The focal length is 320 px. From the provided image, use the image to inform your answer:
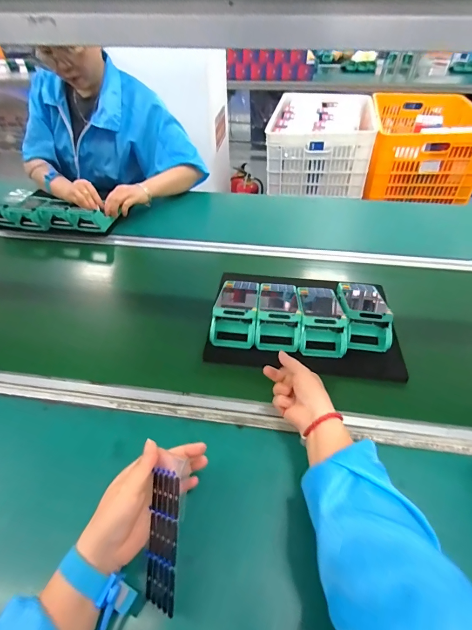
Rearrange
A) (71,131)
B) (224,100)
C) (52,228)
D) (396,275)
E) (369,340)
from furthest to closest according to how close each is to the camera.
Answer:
(224,100)
(396,275)
(71,131)
(52,228)
(369,340)

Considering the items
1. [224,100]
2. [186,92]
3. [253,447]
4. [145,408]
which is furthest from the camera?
[224,100]

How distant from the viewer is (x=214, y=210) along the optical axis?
118.2 cm

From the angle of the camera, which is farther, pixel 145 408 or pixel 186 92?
pixel 186 92

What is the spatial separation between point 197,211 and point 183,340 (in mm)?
581

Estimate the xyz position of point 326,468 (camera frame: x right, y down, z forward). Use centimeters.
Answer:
(9.3, 15.8, 33.3)

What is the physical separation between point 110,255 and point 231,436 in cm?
60.6

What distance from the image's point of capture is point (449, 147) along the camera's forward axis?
1.448m

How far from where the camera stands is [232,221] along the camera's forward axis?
1278 millimetres

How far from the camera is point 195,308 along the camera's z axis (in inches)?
28.94

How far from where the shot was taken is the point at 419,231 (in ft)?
4.890

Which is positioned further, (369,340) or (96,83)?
(96,83)

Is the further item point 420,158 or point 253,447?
point 420,158

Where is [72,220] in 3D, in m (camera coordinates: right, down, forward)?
(-0.413, -0.238, 0.819)

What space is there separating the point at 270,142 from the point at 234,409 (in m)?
1.354

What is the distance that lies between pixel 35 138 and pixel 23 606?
3.890 feet

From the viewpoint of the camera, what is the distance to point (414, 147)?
1.467m

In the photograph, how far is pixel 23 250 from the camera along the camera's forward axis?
2.959 feet

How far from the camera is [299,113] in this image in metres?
1.748

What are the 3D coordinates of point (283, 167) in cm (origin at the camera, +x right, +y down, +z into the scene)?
(22.2, -68.7, 151.2)

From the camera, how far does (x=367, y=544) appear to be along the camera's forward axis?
10.64 inches

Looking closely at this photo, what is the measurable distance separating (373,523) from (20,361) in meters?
1.076

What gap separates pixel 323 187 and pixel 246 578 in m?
1.518
